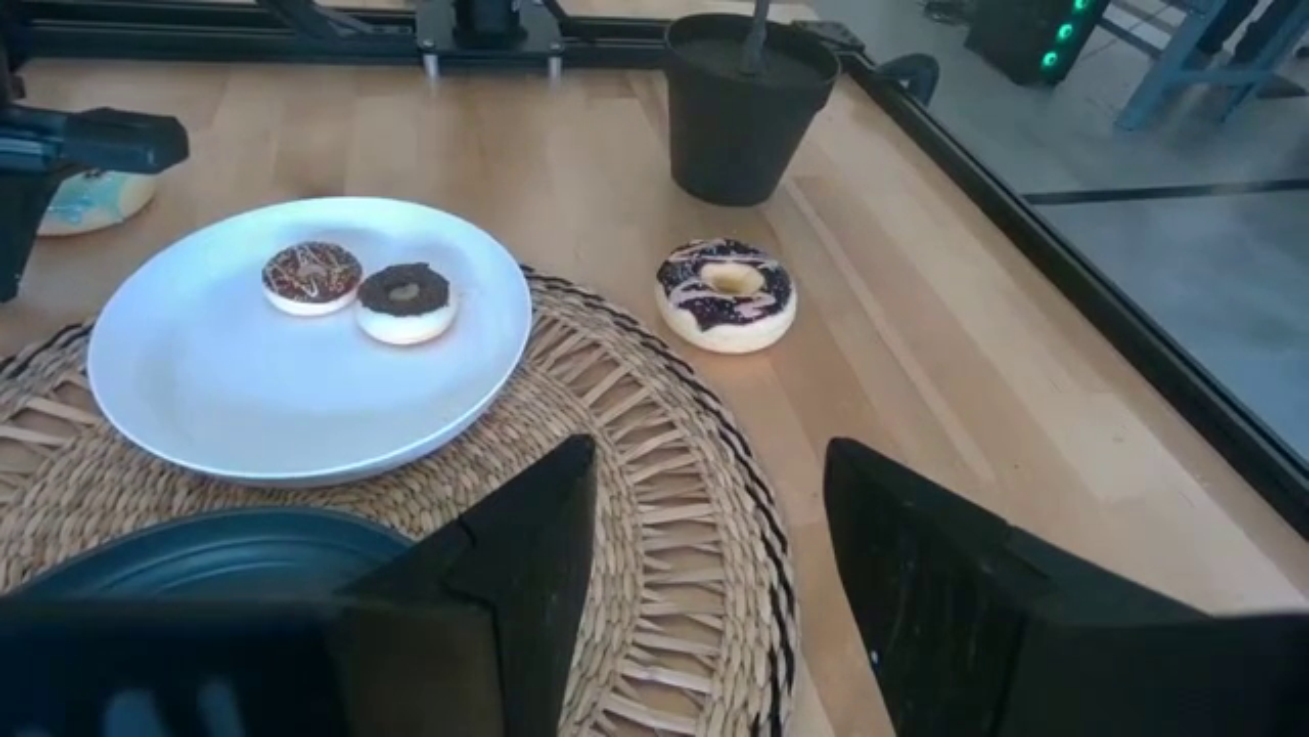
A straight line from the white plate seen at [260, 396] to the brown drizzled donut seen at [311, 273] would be 7.2 cm long.
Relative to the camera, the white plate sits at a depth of 31.2 cm.
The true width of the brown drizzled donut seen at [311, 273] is 4.8 cm.
